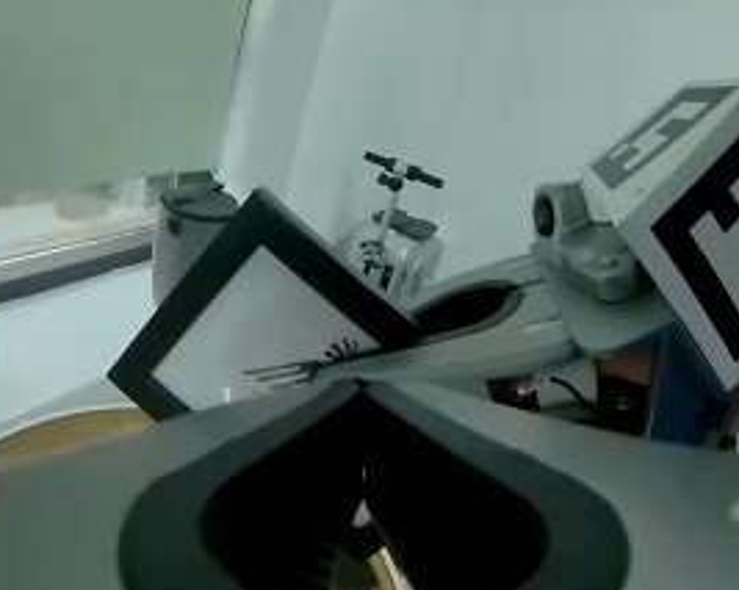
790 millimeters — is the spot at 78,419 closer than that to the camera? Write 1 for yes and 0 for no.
1
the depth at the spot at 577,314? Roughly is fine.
approximately 130 millimeters
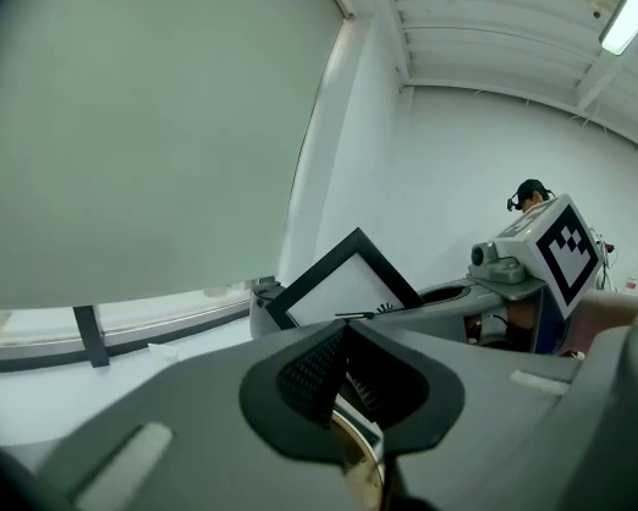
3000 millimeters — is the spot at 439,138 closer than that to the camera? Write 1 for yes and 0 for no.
1
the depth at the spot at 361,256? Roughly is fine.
approximately 153 millimeters
